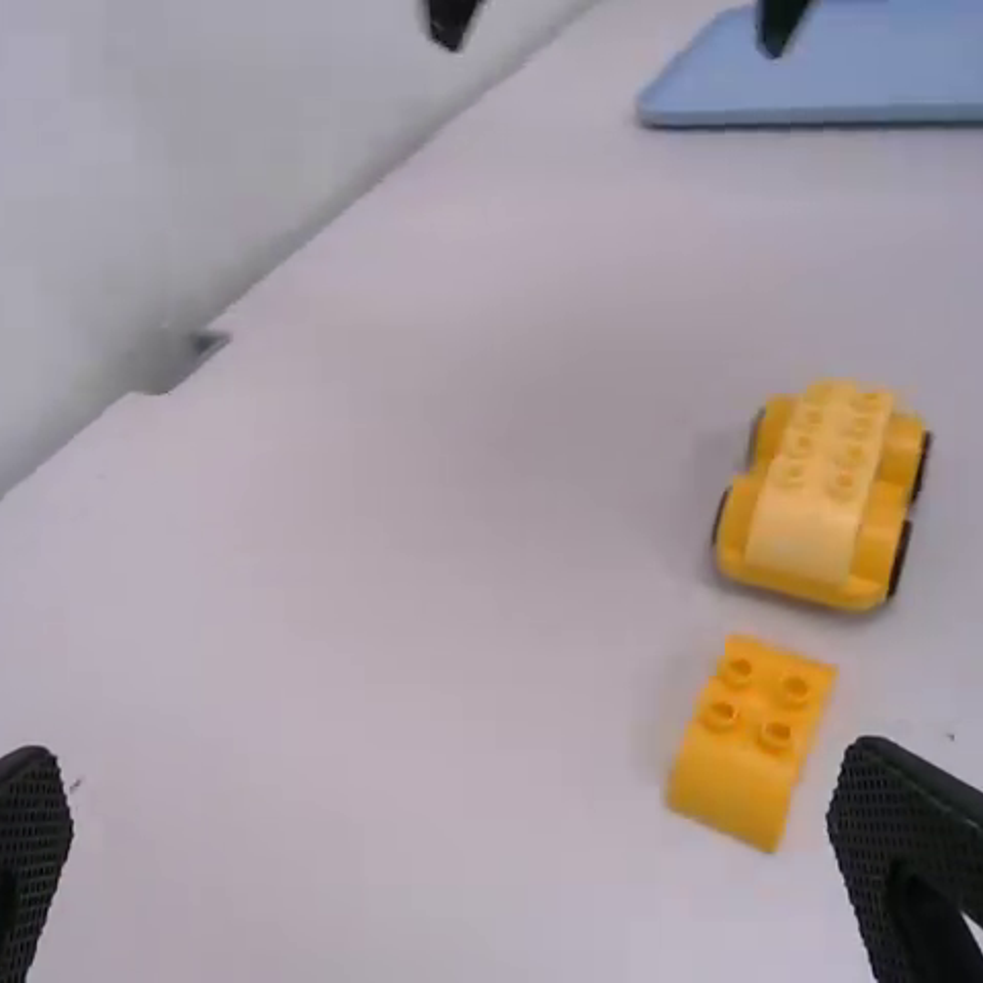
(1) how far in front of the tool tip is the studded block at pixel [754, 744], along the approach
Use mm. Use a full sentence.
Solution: The approach-axis offset between the TCP and the studded block at pixel [754, 744] is 101mm.
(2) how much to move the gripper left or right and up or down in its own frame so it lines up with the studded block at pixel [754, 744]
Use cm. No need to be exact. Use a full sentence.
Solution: Aligning the claw with the studded block at pixel [754, 744] in the tool frame takes 9cm right and 9cm down.
